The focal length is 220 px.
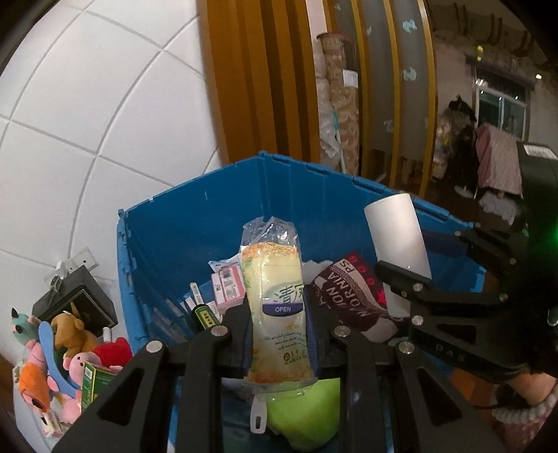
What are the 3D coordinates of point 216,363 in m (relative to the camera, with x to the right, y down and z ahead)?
(-0.021, 0.047, 0.061)

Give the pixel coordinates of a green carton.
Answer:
(94, 384)

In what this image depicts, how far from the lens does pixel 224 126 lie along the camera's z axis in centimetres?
67.1

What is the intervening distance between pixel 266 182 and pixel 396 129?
966mm

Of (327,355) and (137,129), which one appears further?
(137,129)

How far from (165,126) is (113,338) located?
2.301ft

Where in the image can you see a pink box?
[227, 286]

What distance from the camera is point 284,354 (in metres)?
0.083

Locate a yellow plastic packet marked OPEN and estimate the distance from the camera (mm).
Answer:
[277,307], 93 mm

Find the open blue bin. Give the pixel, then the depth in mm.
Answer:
[314,188], 447 mm

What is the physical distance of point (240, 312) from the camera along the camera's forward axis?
0.090m

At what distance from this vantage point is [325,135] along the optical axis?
0.987 meters

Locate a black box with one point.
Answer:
(73, 303)

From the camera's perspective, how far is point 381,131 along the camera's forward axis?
115.4 cm

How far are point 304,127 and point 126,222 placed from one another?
80.4 centimetres

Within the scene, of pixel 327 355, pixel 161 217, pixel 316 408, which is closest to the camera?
pixel 327 355

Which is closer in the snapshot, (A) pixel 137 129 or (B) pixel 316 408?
(B) pixel 316 408

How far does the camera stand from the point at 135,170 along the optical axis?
1.953 feet

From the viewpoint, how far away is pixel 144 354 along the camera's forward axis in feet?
0.187

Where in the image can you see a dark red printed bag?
[349, 300]

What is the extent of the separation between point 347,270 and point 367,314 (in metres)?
0.116

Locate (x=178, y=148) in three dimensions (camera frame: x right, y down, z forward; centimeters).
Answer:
(-36.1, -28.6, 68.4)

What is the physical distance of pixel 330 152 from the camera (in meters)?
1.029
